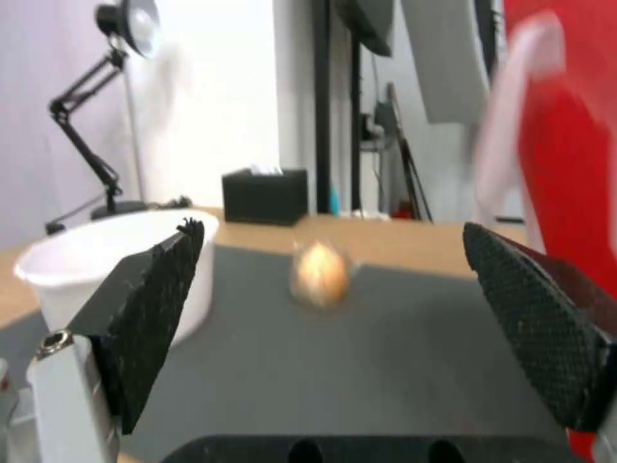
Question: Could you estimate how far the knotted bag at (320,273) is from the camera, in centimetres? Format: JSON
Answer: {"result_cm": 45.2}

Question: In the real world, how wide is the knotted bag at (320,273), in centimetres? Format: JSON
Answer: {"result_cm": 9.0}

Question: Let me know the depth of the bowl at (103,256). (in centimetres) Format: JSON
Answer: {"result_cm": 47.5}

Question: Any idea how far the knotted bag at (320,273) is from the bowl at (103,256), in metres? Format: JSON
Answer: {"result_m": 0.333}

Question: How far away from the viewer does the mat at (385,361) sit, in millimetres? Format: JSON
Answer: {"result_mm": 366}

